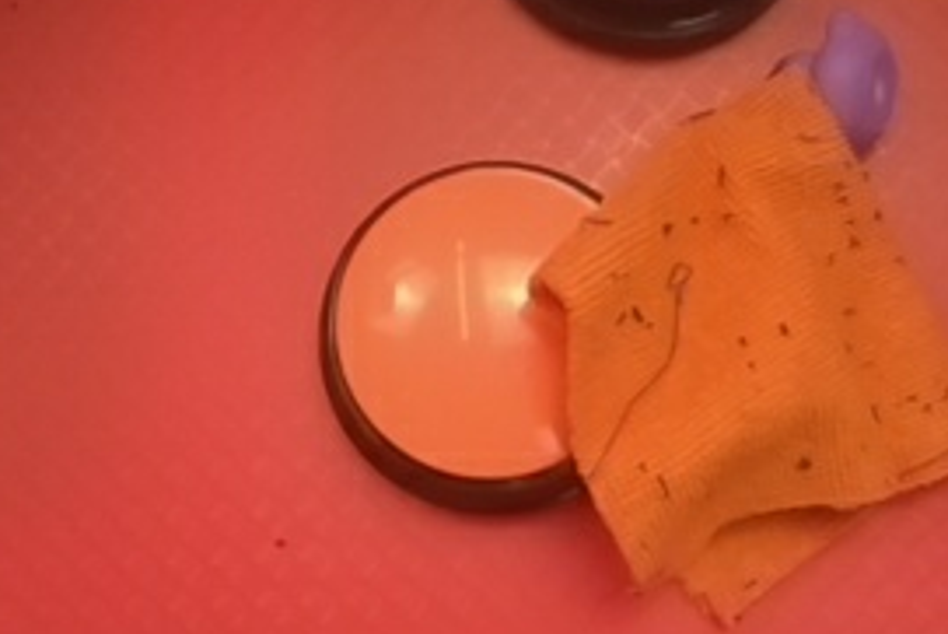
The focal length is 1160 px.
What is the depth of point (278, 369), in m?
0.30
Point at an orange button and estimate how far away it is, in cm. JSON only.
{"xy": [453, 334], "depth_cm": 26.7}
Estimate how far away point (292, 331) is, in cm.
30.0
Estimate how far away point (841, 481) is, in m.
0.27
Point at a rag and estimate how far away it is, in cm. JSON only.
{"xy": [753, 348], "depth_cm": 25.9}
